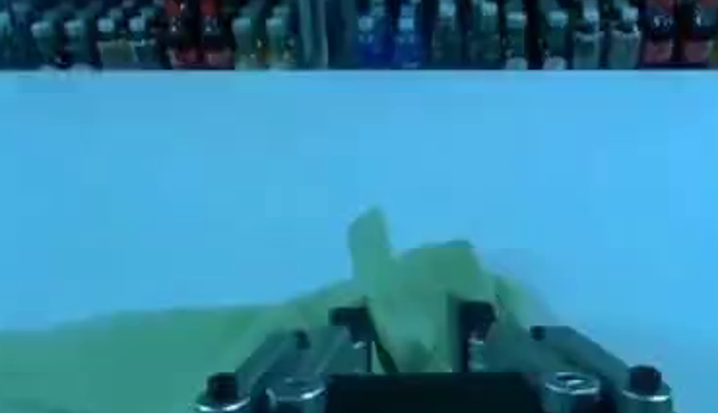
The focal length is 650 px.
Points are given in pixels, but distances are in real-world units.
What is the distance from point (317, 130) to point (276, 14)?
3.011 ft

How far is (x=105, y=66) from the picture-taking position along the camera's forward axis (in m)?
1.38

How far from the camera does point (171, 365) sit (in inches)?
12.46

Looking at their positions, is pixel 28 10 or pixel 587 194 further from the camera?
pixel 28 10

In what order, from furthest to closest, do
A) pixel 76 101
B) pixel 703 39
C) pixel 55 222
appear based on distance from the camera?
pixel 703 39
pixel 76 101
pixel 55 222

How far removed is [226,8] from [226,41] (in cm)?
7.1

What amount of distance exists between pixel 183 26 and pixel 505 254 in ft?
3.71

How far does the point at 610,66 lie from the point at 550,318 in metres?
1.06

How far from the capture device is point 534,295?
34.0 cm

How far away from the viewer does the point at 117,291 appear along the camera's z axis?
363mm

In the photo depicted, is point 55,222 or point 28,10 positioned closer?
point 55,222

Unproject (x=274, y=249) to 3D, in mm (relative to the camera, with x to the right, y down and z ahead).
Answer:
(-49, 25, 385)

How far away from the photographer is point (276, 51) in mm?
1313

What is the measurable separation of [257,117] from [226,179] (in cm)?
9.1

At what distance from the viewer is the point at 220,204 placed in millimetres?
426

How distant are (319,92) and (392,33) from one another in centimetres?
81.0

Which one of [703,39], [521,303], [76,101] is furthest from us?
[703,39]

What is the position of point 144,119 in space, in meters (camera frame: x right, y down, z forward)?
(-0.174, -0.071, 0.531)

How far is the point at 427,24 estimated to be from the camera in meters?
1.33

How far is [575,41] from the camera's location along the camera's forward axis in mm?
1221

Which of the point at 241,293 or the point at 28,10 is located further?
the point at 28,10

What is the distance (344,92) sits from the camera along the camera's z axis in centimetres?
55.2

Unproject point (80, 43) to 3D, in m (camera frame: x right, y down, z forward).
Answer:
(-0.583, -0.342, 1.369)
